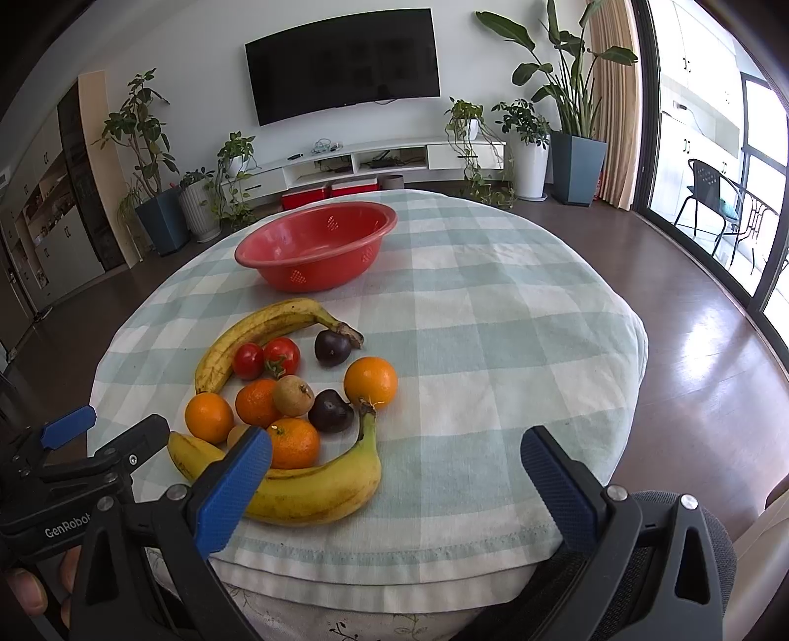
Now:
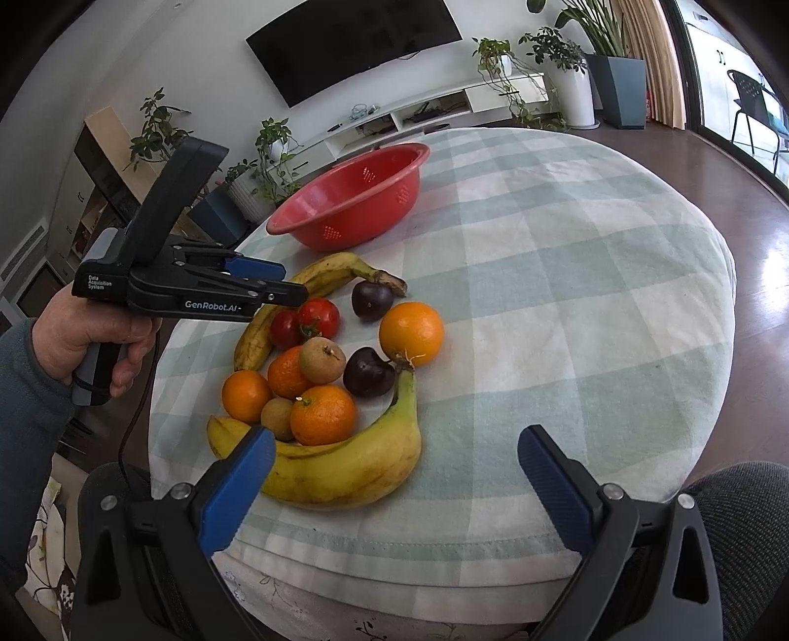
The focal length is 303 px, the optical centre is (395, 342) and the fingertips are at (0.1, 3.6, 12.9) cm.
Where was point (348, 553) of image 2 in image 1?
[318, 563]
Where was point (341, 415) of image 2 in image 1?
[310, 445]
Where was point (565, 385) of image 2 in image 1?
[493, 434]
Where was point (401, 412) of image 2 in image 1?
[367, 446]
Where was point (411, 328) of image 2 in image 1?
[374, 379]
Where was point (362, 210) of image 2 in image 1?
[330, 264]
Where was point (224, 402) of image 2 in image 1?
[187, 421]
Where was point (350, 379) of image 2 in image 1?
[316, 415]
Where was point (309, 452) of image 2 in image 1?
[288, 474]
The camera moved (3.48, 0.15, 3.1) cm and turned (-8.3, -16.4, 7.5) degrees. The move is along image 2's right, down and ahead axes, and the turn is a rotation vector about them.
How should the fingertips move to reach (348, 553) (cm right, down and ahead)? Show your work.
Match in image 1: (318, 563)
Lens distortion: noticeable, but triangulation still works here
Corrected for the turn = (318, 563) rotated by (8.3, 16.4, -7.5) degrees = (433, 501)
Shift in x = 433 - 348 = 85 px
Pixels from centre = 433 - 395 = 38 px
Depth = (focal length · move right - pixels from centre · move ahead) / shift = (303 · 3.48 - 38 · 3.1) / 85 = (1054.44 - 117.8) / 85 = 936.64 / 85 = 11.0 cm
Right of the camera ≈ -2.1 cm
Down from the camera ≈ 9.4 cm
Offset = (right, down, depth) - fingertips = (-2.1, 9.4, 11.0) - (0.1, 3.6, 12.9) = (-2.2, 5.8, -1.9) cm
Between the fingers? no
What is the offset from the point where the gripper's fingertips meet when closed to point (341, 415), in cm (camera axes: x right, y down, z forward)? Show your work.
Match in image 1: (310, 445)
Lens distortion: small
Corrected for the turn = (310, 445) rotated by (8.3, 16.4, -7.5) degrees = (411, 399)
Shift in x = 411 - 341 = 70 px
Pixels from centre = 411 - 395 = 16 px
Depth = (focal length · move right - pixels from centre · move ahead) / shift = (303 · 3.48 - 16 · 3.1) / 70 = (1054.44 - 49.6) / 70 = 1004.84 / 70 = 14.4 cm
Right of the camera ≈ -2.6 cm
Down from the camera ≈ 3.6 cm
Offset = (right, down, depth) - fingertips = (-2.6, 3.6, 14.4) - (0.1, 3.6, 12.9) = (-2.7, 0.0, 1.5) cm
Between the fingers? maybe
